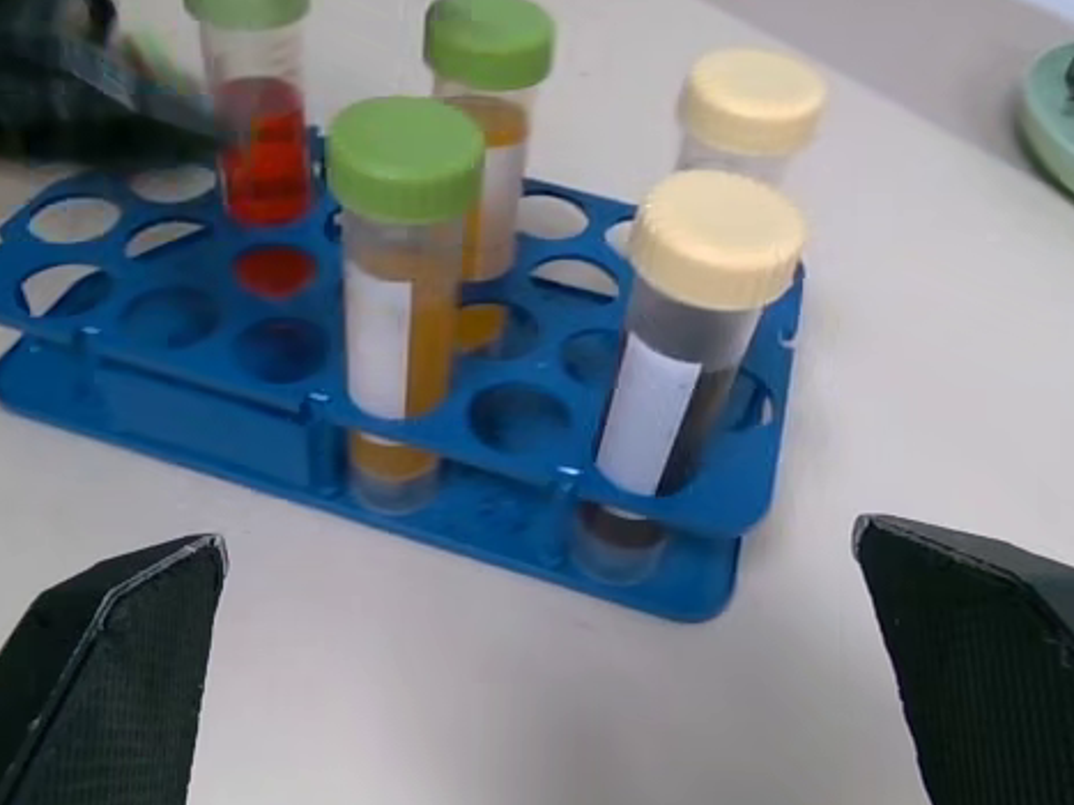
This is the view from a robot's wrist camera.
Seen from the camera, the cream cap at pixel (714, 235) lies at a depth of 183 millimeters.
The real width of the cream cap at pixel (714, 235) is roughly 34 millimeters.
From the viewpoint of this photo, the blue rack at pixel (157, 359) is 249 millimeters away.
